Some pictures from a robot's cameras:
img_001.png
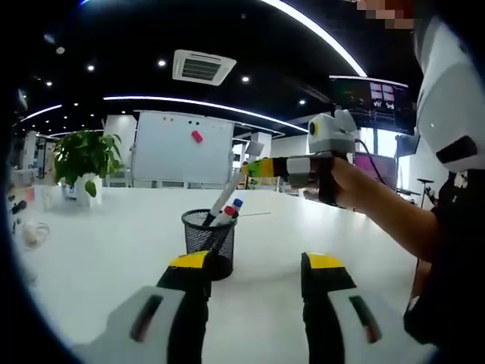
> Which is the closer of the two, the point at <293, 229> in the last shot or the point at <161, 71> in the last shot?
The point at <293, 229> in the last shot.
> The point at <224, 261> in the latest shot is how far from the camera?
Approximately 22.8 centimeters.
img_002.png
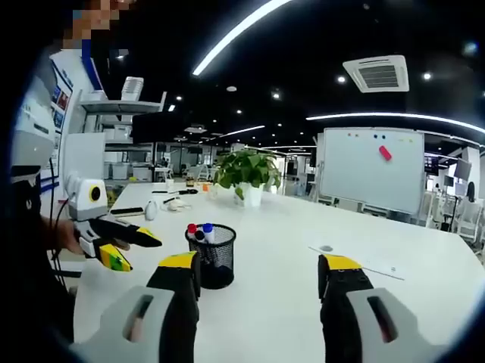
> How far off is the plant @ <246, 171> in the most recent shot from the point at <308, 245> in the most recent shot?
Approximately 44.5 centimeters.
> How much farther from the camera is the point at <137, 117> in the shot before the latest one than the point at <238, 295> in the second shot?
373.3 centimeters.
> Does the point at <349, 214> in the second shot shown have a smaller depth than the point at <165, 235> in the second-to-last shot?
Nope.
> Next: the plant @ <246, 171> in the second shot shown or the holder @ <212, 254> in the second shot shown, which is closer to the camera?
The holder.
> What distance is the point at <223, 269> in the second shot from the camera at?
Approximately 24.2 centimeters.
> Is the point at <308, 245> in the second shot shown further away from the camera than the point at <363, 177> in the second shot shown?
Nope.
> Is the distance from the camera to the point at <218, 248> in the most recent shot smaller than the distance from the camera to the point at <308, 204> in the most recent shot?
Yep.
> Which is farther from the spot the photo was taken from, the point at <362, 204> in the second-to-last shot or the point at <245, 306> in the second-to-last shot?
The point at <362, 204> in the second-to-last shot.
